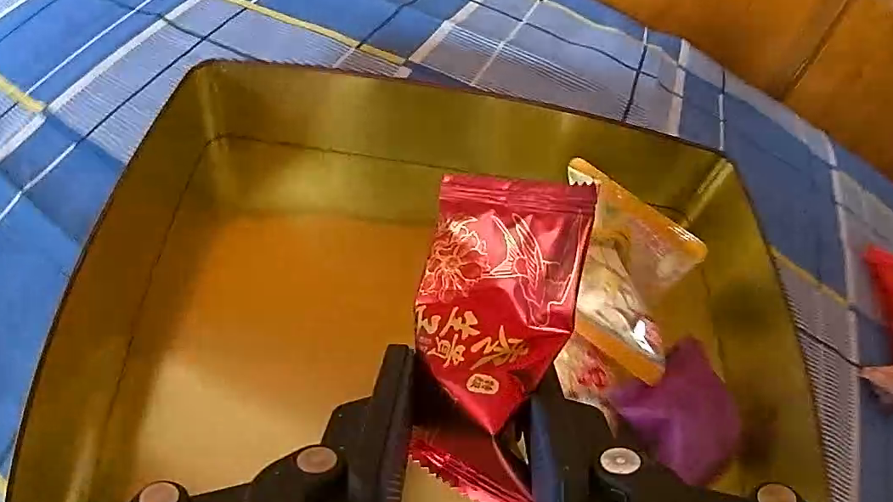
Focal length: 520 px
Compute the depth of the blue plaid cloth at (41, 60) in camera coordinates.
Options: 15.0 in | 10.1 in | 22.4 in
10.1 in
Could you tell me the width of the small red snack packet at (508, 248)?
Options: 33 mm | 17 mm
33 mm
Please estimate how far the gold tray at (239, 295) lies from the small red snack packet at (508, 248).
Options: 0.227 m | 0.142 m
0.142 m
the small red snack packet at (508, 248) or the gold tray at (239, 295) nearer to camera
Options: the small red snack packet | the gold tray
the small red snack packet
